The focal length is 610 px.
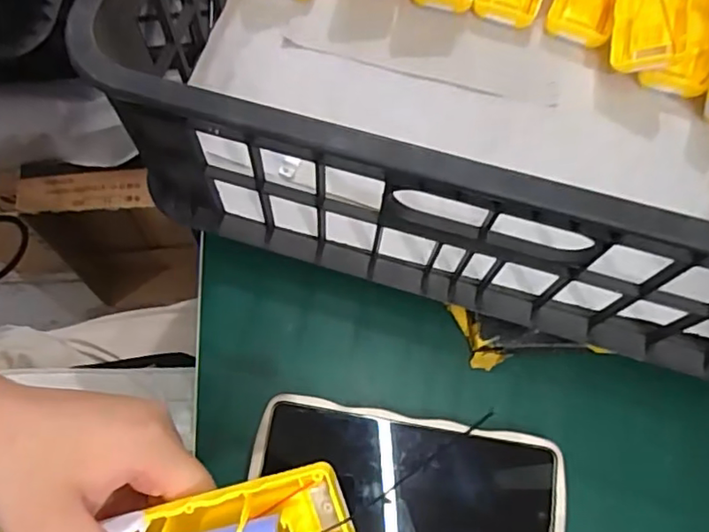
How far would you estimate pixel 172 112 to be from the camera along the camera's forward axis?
0.257m

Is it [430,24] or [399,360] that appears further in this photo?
[430,24]

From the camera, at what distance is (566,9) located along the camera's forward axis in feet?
1.397

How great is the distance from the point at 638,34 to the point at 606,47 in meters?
0.028

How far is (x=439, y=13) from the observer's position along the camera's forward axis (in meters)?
0.436

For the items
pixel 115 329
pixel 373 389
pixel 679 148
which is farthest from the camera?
pixel 115 329

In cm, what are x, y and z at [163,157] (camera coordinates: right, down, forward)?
(-10.2, -5.7, 31.9)

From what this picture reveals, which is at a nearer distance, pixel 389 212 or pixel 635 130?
pixel 389 212

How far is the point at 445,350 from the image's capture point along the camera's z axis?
37.0cm

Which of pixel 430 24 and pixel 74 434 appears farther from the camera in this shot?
pixel 430 24

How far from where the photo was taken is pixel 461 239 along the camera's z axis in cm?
30.1

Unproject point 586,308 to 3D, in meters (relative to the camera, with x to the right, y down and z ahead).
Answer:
(0.132, 0.025, 0.357)

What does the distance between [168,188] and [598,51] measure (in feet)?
0.977

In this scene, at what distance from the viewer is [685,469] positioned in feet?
1.141

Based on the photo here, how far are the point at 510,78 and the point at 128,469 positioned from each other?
0.339m

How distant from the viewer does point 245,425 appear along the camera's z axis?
336 mm

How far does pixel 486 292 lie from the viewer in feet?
1.173

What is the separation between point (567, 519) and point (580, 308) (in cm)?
11.7

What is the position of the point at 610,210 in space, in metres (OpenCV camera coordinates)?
(0.097, -0.020, 0.241)

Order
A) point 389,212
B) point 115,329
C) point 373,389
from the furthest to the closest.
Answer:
point 115,329 → point 373,389 → point 389,212

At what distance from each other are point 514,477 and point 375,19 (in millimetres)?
311

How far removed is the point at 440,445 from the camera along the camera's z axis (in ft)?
1.110

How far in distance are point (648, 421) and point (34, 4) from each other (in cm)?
50.8
